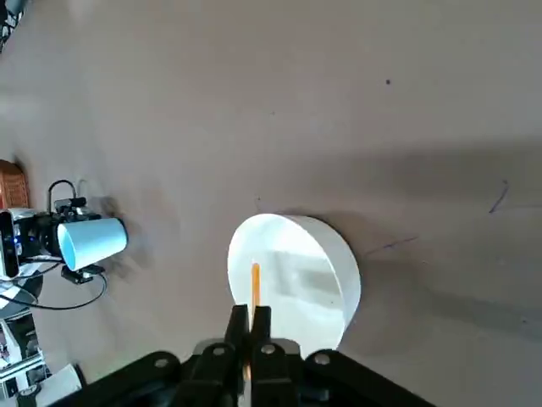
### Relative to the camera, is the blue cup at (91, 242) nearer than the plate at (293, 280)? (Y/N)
N.

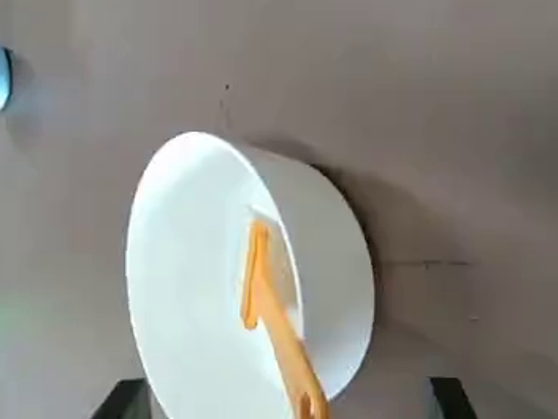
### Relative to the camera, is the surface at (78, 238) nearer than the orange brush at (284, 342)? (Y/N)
N.

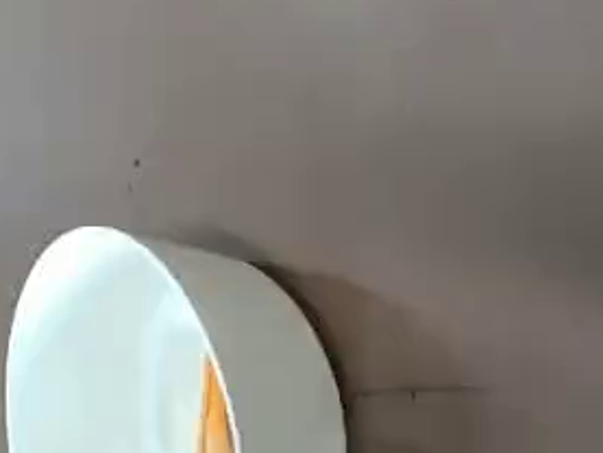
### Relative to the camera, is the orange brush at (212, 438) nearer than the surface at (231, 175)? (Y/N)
Y.

